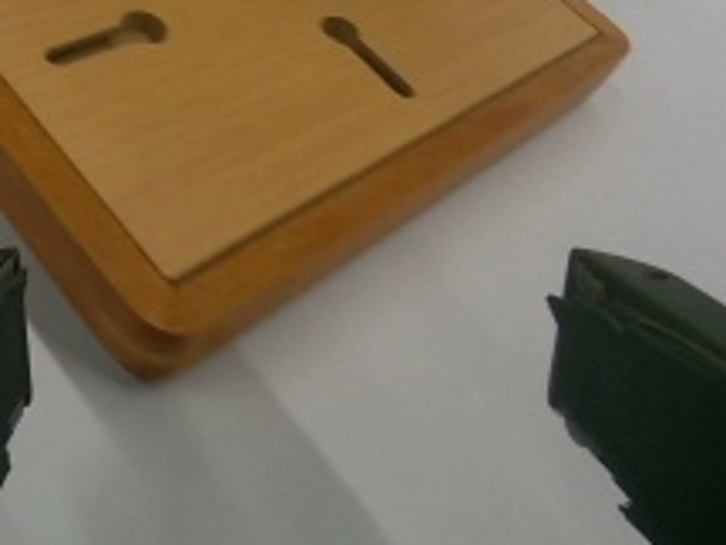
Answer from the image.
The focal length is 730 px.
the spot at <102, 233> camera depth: 12.0cm.
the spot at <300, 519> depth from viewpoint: 13.2cm.
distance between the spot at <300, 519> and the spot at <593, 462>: 6.7cm.
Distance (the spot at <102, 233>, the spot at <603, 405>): 8.0cm.
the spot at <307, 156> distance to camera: 14.8cm.
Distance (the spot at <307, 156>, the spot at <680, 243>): 11.7cm.
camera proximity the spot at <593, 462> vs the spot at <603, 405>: The spot at <603, 405>.
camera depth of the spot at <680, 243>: 21.4cm.
